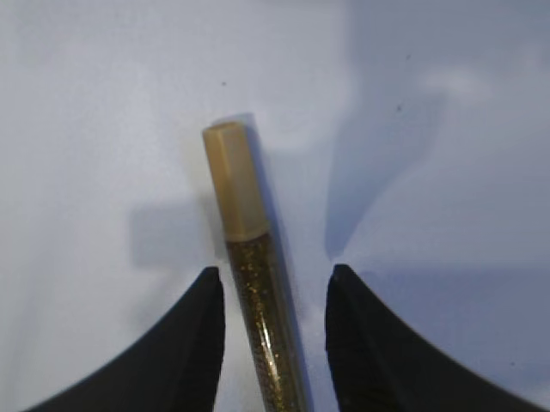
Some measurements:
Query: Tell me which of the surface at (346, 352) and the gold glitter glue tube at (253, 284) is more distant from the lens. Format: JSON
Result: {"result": "gold glitter glue tube at (253, 284)"}
